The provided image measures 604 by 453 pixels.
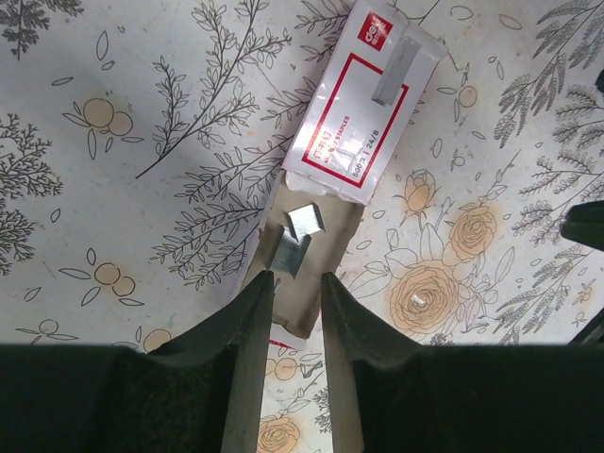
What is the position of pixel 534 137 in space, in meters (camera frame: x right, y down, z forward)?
(0.112, -0.046, 0.176)

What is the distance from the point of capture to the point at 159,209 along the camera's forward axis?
142 millimetres

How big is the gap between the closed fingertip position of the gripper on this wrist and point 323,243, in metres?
0.021

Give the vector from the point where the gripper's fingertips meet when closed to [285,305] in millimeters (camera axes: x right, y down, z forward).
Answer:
(-5, 15, 17)

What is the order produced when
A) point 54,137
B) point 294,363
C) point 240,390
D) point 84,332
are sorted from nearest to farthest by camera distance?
point 240,390, point 54,137, point 84,332, point 294,363

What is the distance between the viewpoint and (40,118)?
0.405ft

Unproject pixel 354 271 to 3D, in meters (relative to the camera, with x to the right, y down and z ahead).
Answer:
(0.023, 0.019, 0.172)

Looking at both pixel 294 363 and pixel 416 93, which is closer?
pixel 416 93

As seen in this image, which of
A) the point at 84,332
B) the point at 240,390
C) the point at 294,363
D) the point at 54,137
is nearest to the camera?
the point at 240,390

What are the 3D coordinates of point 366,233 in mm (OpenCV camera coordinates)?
(28, 1, 168)

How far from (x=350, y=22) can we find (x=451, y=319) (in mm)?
152

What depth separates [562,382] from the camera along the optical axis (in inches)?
1.26

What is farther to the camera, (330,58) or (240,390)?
(330,58)

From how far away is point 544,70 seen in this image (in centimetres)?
16.7

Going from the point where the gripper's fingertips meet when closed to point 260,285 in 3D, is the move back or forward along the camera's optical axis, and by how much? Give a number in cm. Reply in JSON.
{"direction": "back", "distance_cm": 2.6}

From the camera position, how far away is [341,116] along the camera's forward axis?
13.6 cm

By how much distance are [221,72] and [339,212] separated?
0.072 m

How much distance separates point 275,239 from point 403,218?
61 millimetres

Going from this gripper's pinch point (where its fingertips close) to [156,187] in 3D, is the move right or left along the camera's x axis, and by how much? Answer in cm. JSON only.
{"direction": "left", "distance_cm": 5.3}

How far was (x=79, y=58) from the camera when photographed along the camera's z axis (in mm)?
122

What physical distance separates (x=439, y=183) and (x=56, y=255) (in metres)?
0.163

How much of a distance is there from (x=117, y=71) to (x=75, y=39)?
0.048 feet

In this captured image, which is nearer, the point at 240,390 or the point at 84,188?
the point at 240,390

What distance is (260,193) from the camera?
0.493ft

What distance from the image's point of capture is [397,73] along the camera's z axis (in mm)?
137

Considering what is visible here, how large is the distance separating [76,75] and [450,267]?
178 mm

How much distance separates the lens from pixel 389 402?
4.7cm
